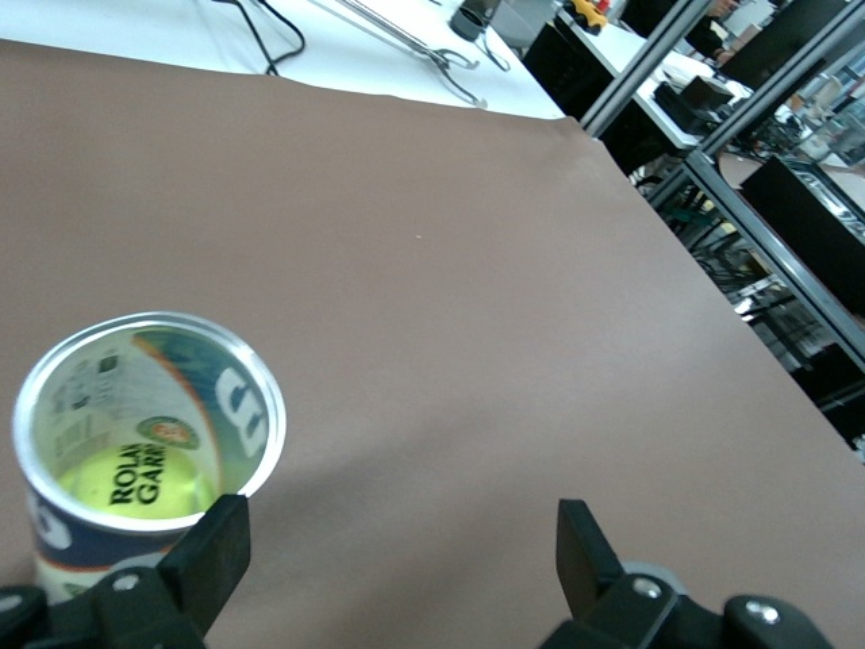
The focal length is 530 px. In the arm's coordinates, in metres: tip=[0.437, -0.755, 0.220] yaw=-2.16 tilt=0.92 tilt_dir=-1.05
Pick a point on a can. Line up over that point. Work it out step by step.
Can: at (154, 384)
Spot straight below the gripper: (236, 647)
Gap right in the picture ≈ -0.085 m
Gap up in the picture ≈ 0.059 m
Picture right, in the arm's axes = (cos(yaw), sin(yaw)) = (cos(-2.16), sin(-2.16)) = (-0.556, -0.831)
Picture up, in the arm's axes = (-sin(yaw), cos(yaw)) = (0.831, -0.556)
Move = gap right × picture right + gap up × picture up = -0.085 × (-0.556, -0.831) + 0.059 × (0.831, -0.556) = (0.096, 0.038) m
New position = tip + move = (0.437, -0.755) + (0.096, 0.038) = (0.533, -0.717) m
Distance to move = √(0.096² + 0.038²) = 0.103 m
Lined up already (within 0.02 m)? 0.103 ≥ 0.02, so no
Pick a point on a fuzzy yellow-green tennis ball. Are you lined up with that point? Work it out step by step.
Fuzzy yellow-green tennis ball: at (137, 480)
Spot straight below the gripper: (236, 647)
Gap right in the picture ≈ -0.080 m
Gap up in the picture ≈ 0.033 m
Picture right, in the arm's axes = (cos(yaw), sin(yaw)) = (cos(-2.16), sin(-2.16)) = (-0.556, -0.831)
Picture up, in the arm's axes = (-sin(yaw), cos(yaw)) = (0.831, -0.556)
Move = gap right × picture right + gap up × picture up = -0.080 × (-0.556, -0.831) + 0.033 × (0.831, -0.556) = (0.072, 0.048) m
New position = tip + move = (0.437, -0.755) + (0.072, 0.048) = (0.509, -0.707) m
Distance to move = √(0.072² + 0.048²) = 0.087 m
Lined up (within 0.02 m)? 0.087 ≥ 0.02, so no
